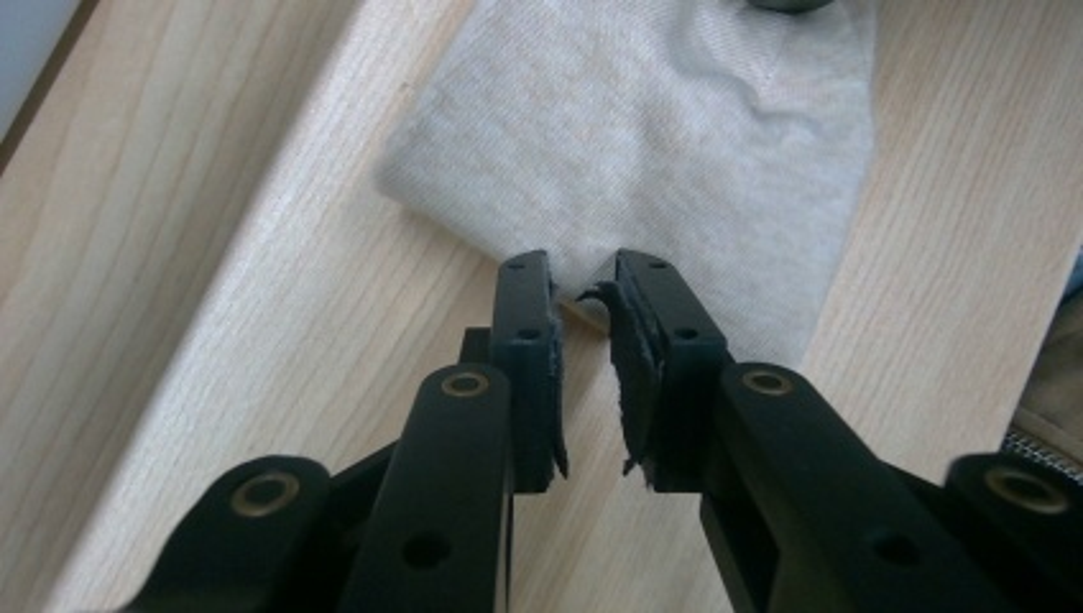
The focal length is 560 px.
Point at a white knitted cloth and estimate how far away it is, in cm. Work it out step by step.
Position in the image: (647, 126)
Endpoints: (451, 52), (857, 199)
Apparent span = sqrt((857 - 451)**2 + (199 - 52)**2) = 432 px
Actual span ~ 8.3 cm
Depth = focal length * actual span / apparent span = 560 * 8.3 / 432 = 10.8 cm
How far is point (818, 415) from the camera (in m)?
0.07
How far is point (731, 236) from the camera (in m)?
0.10
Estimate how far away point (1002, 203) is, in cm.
13.2
